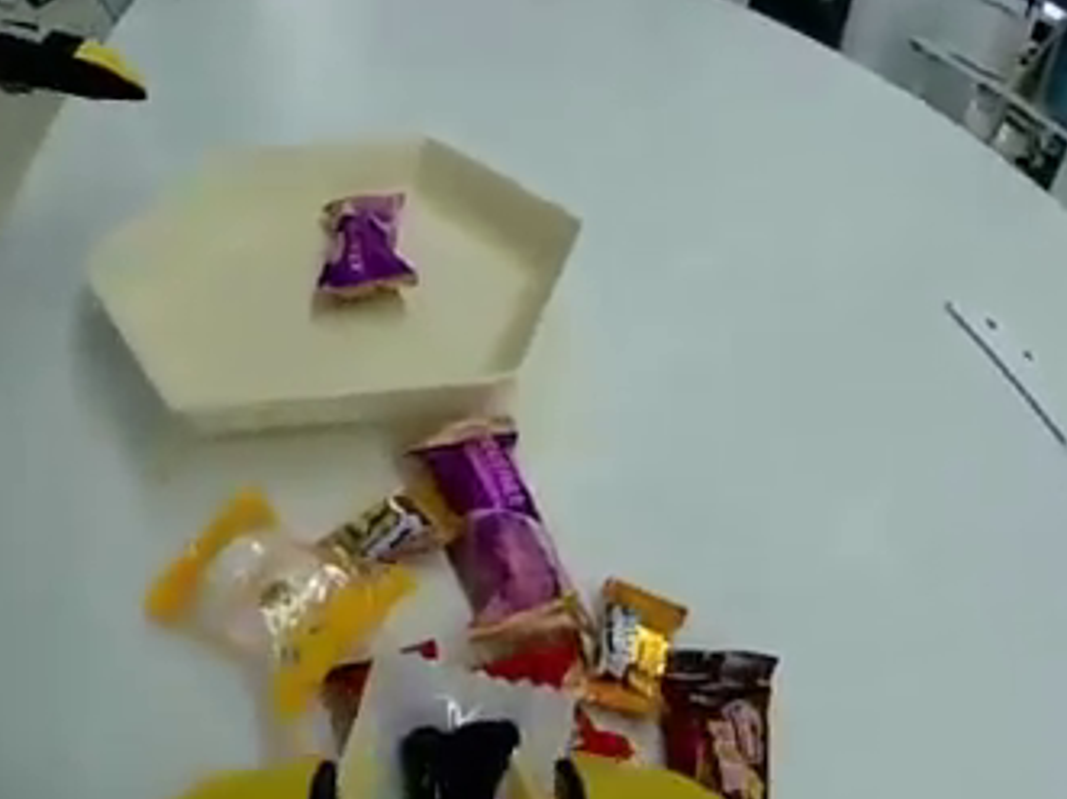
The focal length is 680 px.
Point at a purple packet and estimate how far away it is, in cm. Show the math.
Location: (507, 565)
Endpoints: (450, 547), (538, 517)
Apparent span = √((538 - 450)² + (547 - 517)²) = 93 px
Actual span ≈ 2.8 cm
Depth = focal length × actual span / apparent span = 680 × 2.8 / 93 = 20.5 cm
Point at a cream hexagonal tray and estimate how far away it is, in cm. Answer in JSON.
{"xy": [207, 281], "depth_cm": 29.7}
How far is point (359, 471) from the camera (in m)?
0.234
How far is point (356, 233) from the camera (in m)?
0.292
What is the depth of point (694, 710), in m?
0.170
